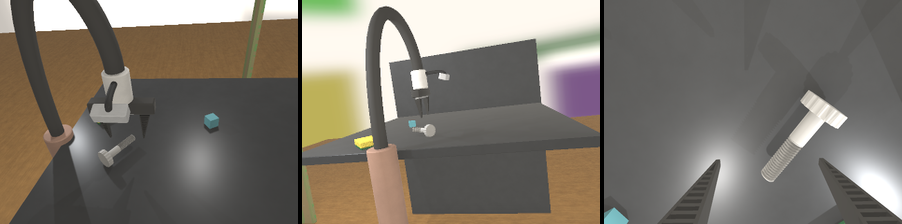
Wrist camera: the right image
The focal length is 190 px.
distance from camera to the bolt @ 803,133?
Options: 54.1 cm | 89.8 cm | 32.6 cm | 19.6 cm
19.6 cm
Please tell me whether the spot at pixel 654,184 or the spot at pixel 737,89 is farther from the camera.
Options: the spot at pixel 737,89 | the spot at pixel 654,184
the spot at pixel 654,184
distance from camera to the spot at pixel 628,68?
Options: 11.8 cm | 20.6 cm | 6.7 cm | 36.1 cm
20.6 cm
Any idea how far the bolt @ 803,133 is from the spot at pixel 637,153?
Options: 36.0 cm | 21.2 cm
21.2 cm
